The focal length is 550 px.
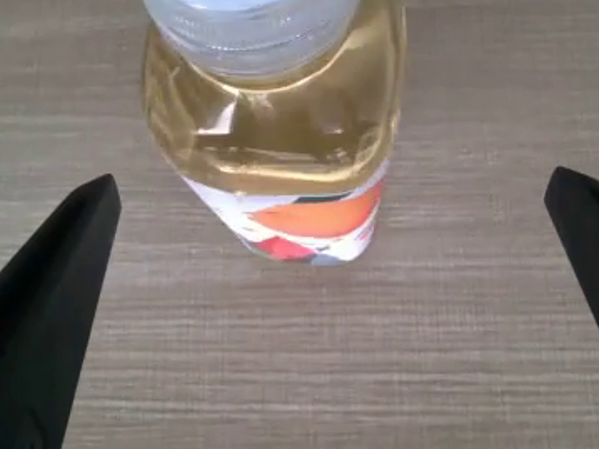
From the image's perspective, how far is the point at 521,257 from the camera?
0.818 ft

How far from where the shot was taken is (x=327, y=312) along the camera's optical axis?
0.816 feet

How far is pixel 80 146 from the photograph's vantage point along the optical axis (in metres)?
0.277

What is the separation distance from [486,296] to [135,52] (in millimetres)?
216

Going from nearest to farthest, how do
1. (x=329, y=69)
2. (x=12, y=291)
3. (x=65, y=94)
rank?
(x=12, y=291), (x=329, y=69), (x=65, y=94)

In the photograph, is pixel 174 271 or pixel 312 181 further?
pixel 174 271

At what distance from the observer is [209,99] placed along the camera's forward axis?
10.9 cm

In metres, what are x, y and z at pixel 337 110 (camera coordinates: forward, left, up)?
(0.110, -0.008, 0.023)

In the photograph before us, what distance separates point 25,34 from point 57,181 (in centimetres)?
9.3

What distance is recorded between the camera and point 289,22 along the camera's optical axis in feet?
0.281

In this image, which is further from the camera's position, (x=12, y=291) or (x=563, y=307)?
(x=563, y=307)

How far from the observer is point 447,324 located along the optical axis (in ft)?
0.801

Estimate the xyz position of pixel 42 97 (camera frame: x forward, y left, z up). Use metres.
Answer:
(0.287, 0.137, 0.068)

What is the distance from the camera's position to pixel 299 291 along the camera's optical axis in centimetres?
25.2

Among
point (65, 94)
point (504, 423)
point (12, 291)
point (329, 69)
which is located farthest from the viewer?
point (65, 94)

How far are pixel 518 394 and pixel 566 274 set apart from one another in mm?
58

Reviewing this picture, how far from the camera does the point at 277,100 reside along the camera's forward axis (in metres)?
0.106

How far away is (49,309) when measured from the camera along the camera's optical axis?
84 mm

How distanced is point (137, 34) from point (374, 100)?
22.1 cm

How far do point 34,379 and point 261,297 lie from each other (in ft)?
0.577

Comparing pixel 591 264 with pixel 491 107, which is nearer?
pixel 591 264

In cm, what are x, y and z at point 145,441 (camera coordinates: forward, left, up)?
(23.9, 6.8, -9.6)

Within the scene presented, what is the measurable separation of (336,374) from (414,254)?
0.213 ft
